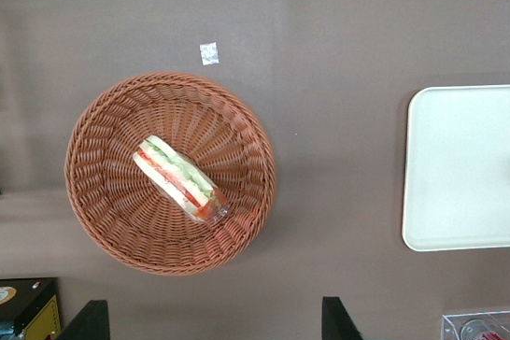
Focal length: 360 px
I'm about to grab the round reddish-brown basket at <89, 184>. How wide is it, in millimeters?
296 mm
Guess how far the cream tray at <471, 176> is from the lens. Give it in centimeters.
58 cm
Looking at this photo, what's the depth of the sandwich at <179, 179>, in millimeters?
466 mm
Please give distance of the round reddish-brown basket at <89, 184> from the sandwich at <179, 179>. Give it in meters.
0.16 m
